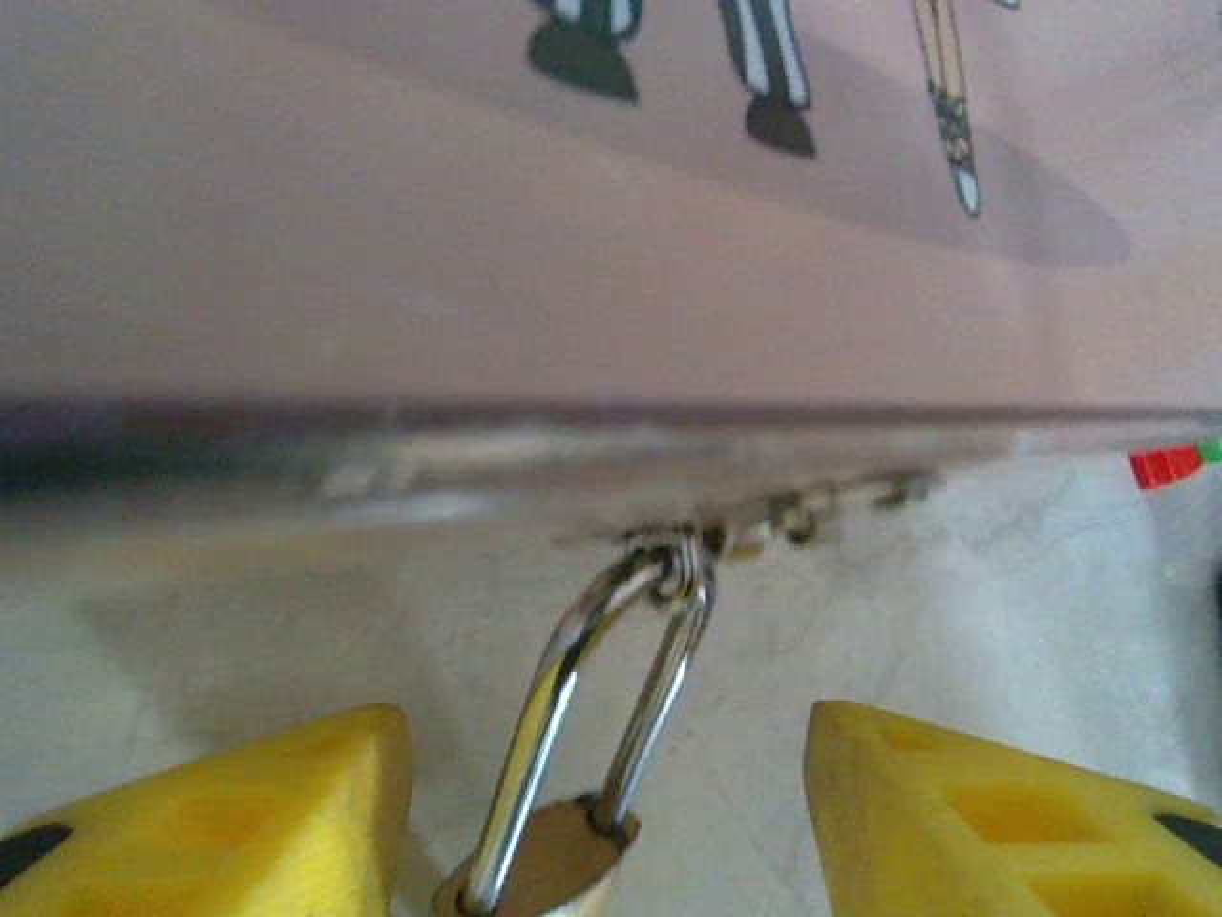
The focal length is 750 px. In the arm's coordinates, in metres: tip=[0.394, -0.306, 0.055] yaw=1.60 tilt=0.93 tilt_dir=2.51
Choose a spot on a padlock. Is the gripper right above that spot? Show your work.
Padlock: at (548, 866)
Spot straight below the gripper: (474, 724)
Offset right in the image ≈ -0.005 m (measured parallel to the ground, though from here the point appears right of the landing spot)
Offset up in the image ≈ -0.014 m
Image right, in the arm's axes = (cos(yaw), sin(yaw)) = (cos(1.60), sin(1.60)) = (-0.029, 1.000)
Image up, in the arm's axes = (-sin(yaw), cos(yaw)) = (-1.000, -0.029)
Move = offset right × image right + offset up × image up = -0.005 × (-0.029, 1.000) + (-0.014) × (-1.000, -0.029) = (0.014, -0.005) m
Target = tip + move = (0.394, -0.306) + (0.014, -0.005) = (0.408, -0.311) m
Length of the move = √(0.014² + (-0.005)²) = 0.015 m
Lined up (within 0.02 m)? 0.015 < 0.02, so yes
